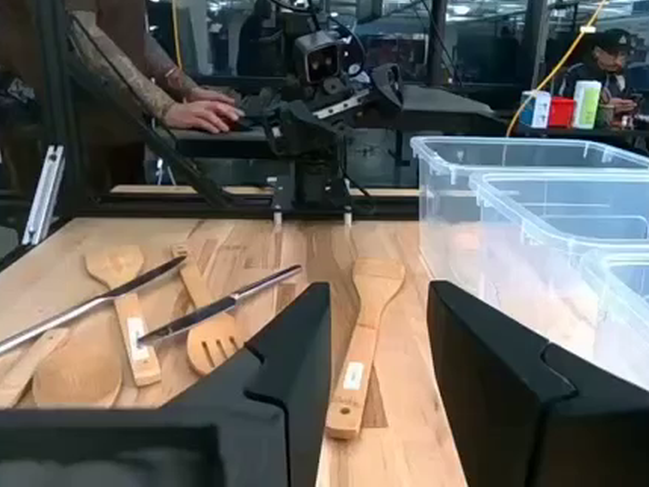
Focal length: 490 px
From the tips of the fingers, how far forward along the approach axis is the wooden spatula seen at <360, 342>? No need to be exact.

28 cm

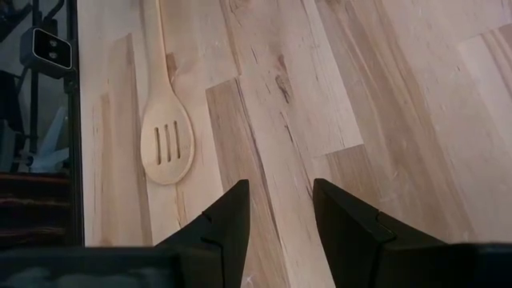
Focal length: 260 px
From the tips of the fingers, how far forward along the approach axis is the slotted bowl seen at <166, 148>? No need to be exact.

16 cm

